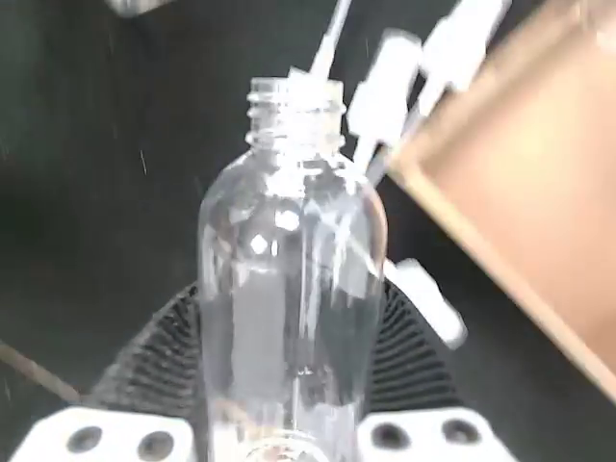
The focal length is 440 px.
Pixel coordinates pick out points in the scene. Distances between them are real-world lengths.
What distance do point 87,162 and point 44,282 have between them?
0.223 feet

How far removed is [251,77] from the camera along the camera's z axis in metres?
0.196

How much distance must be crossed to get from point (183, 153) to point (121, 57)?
48 millimetres

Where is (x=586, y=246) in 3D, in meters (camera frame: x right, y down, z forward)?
(0.140, 0.011, 0.216)

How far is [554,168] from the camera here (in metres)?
0.206

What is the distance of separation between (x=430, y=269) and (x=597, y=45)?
124 millimetres

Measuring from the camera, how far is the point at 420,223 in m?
0.213

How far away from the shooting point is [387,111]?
19.3cm

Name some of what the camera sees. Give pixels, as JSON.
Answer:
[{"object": "uncapped bottle", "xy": [289, 241]}]

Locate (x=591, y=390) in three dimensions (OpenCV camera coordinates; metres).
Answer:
(0.164, 0.094, 0.248)

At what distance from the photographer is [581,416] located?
0.252 meters

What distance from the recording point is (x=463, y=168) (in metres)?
0.206

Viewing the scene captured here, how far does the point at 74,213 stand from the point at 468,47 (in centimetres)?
19.6

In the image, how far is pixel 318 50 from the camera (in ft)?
0.632

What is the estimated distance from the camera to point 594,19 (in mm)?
188
